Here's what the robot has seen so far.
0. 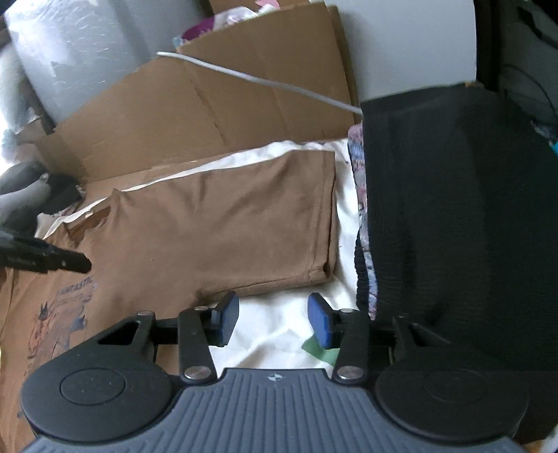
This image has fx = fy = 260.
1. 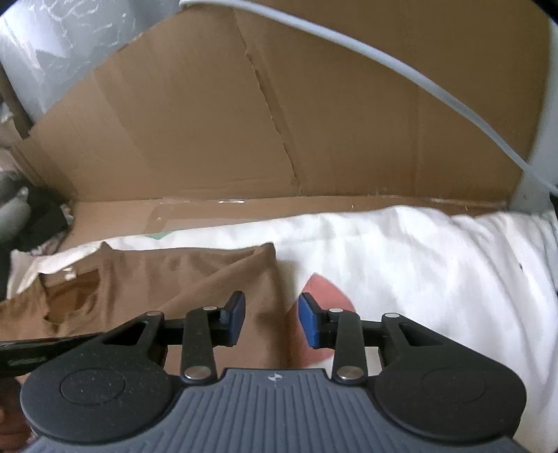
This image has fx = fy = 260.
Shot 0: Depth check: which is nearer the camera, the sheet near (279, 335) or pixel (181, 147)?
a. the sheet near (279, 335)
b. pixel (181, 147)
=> a
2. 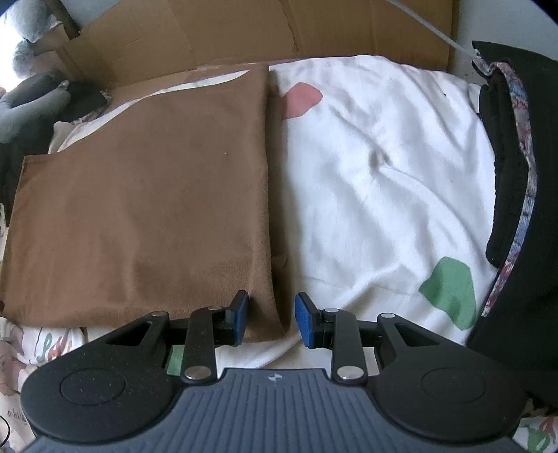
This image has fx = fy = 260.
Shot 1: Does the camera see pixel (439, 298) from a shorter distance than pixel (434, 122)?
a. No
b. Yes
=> b
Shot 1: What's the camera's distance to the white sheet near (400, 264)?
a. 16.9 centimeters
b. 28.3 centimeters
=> a
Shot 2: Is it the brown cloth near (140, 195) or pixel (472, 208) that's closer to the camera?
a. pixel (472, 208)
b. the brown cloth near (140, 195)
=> a
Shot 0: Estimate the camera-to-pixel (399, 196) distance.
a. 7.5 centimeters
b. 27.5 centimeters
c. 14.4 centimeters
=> c
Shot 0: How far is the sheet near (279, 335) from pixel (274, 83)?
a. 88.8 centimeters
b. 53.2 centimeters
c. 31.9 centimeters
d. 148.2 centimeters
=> c
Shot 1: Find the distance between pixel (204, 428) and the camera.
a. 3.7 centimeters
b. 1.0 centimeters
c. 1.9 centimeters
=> a
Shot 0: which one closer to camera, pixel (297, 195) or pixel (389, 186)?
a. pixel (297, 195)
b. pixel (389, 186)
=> b
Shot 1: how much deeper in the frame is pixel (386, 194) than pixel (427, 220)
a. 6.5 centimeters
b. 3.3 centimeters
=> a
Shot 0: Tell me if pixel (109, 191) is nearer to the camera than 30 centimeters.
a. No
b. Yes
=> a
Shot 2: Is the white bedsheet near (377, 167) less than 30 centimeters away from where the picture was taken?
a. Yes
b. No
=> a
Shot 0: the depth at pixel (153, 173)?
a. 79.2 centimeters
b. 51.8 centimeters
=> b
